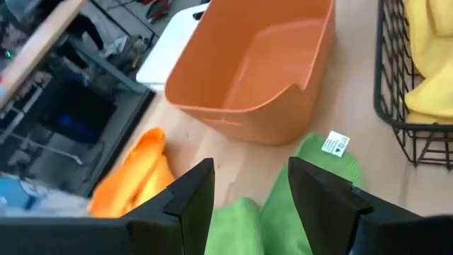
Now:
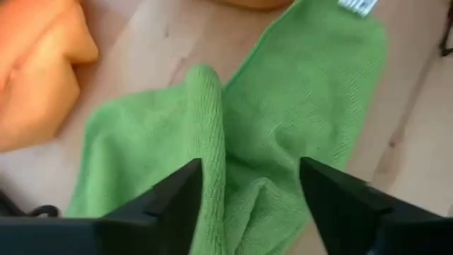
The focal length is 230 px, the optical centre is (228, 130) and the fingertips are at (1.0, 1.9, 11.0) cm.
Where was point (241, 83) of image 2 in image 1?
[271, 205]
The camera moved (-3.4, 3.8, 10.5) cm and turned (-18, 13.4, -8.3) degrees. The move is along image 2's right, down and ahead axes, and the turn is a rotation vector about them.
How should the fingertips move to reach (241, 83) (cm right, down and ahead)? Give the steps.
Same point in image 1: (271, 205)
Lens distortion: small
Without the rotation = (271, 205) rotated by (18, -13.4, 8.3) degrees = (210, 131)
Parallax in y = 131 - 83 = 48 px
Pixels from centre = 131 - 130 = 1 px
Depth = (focal length * move down - pixels from centre * move ahead) / parallax = (230 * 3.8 - 1 * 10.5) / 48 = (874 - 10.5) / 48 = 863.5 / 48 = 18.0 cm
Right of the camera = (x - centre x) * depth / focal length = (241 - 228) * 18.0 / 230 = 1.0 cm
Down from the camera = (y - centre y) * depth / focal length = (83 - 130) * 18.0 / 230 = -3.7 cm
Offset = (right, down, depth) - fingertips = (1.0, -3.7, 18.0) - (1.0, 1.9, 11.0) = (0.0, -5.6, 7.0) cm
If I closed now, would that point be between the fingertips? no
